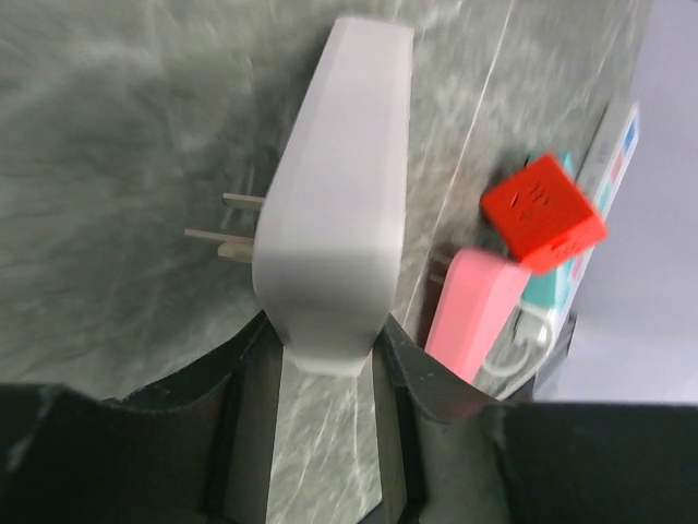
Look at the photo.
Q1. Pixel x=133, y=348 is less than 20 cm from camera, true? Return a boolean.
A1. true

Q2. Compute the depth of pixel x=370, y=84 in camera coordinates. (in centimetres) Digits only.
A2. 13.0

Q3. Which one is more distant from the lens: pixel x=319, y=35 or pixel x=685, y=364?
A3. pixel x=685, y=364

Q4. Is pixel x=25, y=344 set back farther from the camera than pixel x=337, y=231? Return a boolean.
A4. true

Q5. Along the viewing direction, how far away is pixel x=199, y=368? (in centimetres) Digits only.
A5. 8.9

